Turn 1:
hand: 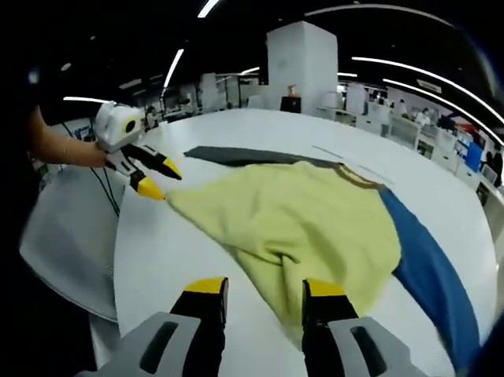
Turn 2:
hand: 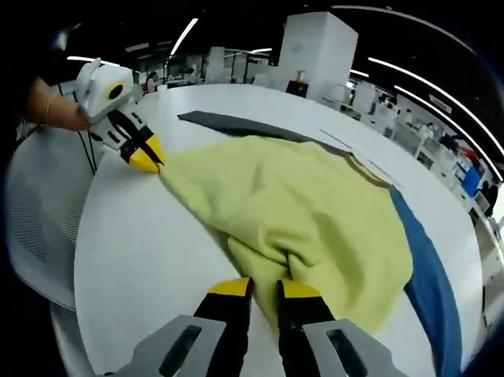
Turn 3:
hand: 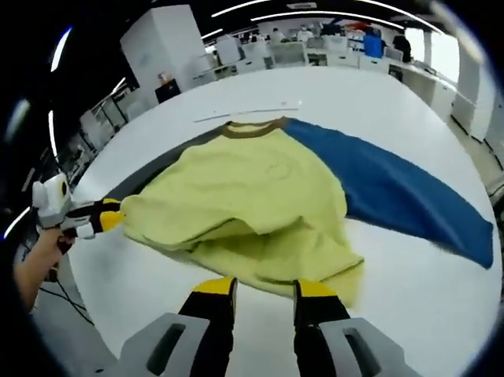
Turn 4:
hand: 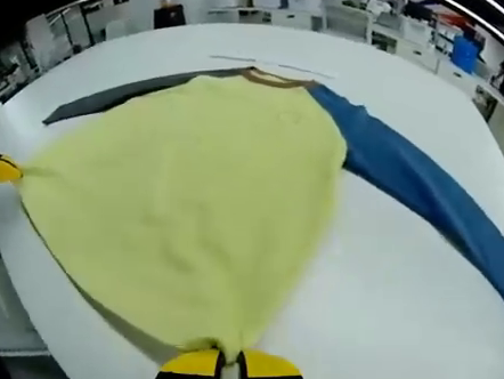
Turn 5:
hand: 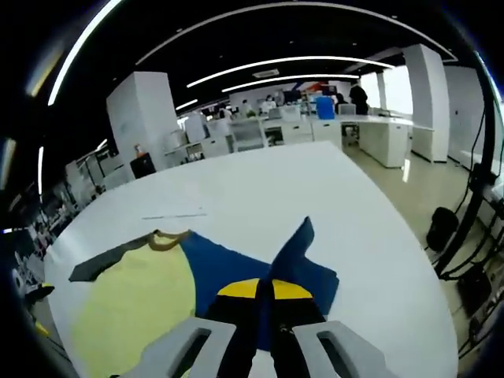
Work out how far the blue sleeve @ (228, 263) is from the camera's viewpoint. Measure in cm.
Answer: 26.3 centimetres
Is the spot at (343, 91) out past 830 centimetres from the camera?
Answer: no
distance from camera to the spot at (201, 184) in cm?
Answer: 62.8 centimetres
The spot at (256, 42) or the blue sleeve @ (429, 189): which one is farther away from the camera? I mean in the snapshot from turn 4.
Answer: the spot at (256, 42)
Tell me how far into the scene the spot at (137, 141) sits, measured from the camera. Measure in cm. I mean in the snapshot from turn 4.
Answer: 27.1 centimetres
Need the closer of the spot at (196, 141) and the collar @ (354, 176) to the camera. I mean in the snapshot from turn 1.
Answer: the collar @ (354, 176)
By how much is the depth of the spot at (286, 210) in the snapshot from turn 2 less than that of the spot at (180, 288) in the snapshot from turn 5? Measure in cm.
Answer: 7.1 centimetres
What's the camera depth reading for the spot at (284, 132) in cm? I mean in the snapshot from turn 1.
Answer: 66.1 centimetres
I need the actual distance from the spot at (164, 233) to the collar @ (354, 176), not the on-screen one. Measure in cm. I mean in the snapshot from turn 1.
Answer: 38.6 centimetres
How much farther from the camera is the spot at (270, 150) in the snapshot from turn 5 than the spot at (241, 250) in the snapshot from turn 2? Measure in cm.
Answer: 71.6 centimetres
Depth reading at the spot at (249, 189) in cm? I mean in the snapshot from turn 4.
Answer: 21.3 centimetres
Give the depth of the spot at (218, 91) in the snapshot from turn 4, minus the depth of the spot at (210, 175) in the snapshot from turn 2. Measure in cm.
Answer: 15.1 centimetres
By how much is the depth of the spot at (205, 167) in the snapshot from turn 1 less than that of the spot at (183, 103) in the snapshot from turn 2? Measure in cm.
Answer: 16.4 centimetres
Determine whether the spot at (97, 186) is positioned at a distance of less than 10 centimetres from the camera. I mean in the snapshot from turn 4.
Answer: no
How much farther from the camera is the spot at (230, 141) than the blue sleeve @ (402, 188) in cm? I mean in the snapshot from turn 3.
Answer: 13.4 centimetres
